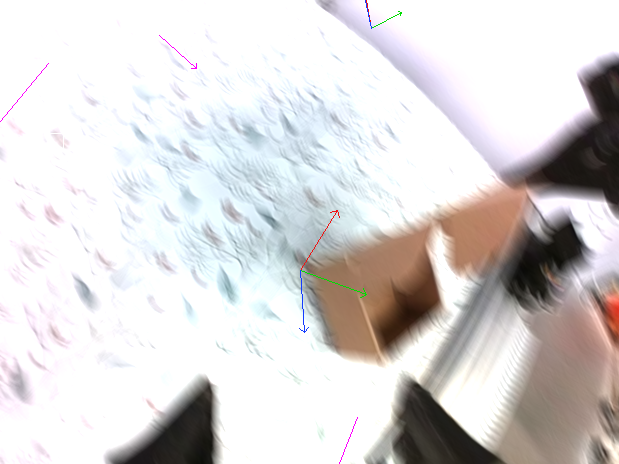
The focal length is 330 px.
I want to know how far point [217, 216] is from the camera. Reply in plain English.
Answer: 13.6 in.
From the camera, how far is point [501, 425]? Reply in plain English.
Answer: 13.9 in.
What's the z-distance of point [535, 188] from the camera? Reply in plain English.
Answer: 6.7 in, roughly.
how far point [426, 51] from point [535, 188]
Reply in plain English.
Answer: Around 25.1 in.
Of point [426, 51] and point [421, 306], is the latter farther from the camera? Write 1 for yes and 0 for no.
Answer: 0
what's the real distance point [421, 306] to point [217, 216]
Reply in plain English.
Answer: I get 9.7 in.
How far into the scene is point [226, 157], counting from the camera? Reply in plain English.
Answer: It's 15.1 in away.
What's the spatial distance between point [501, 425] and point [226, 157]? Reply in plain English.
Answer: Straight line: 20.6 in.
